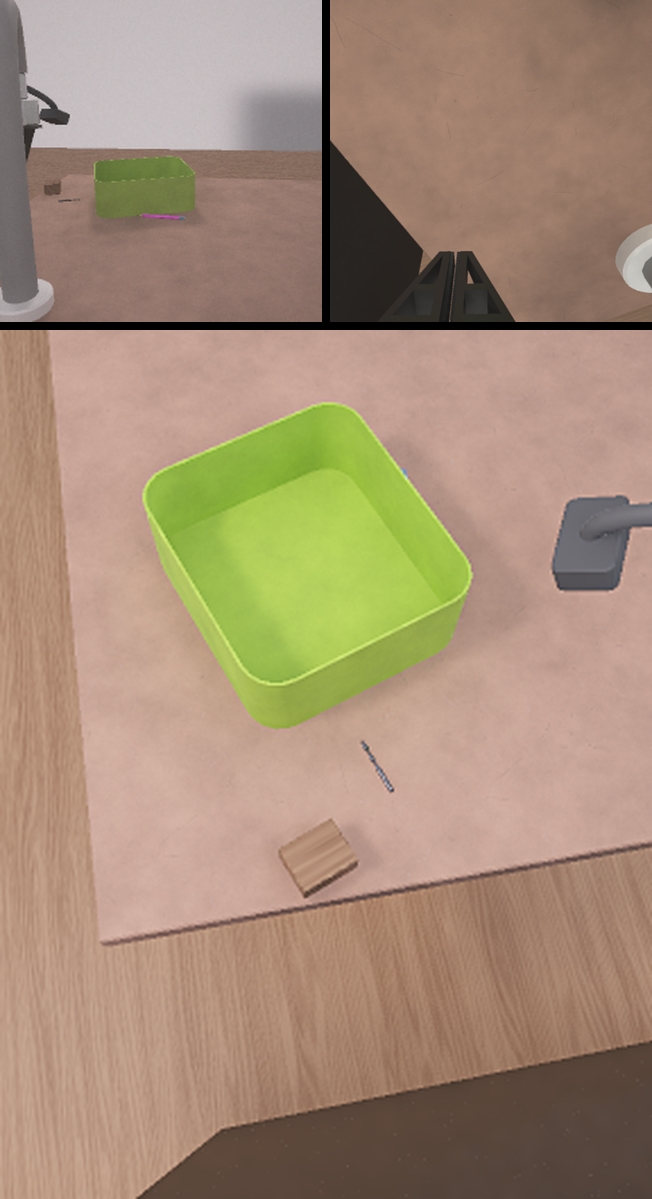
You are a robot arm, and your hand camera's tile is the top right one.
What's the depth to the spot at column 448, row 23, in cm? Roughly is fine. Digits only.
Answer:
20
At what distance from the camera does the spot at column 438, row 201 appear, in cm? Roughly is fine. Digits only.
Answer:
27
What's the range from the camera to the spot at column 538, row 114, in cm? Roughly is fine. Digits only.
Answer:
24
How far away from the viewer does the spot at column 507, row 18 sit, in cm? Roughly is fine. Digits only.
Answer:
21
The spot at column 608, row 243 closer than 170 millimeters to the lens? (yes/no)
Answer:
No.
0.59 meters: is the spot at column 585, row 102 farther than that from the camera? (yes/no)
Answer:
No.
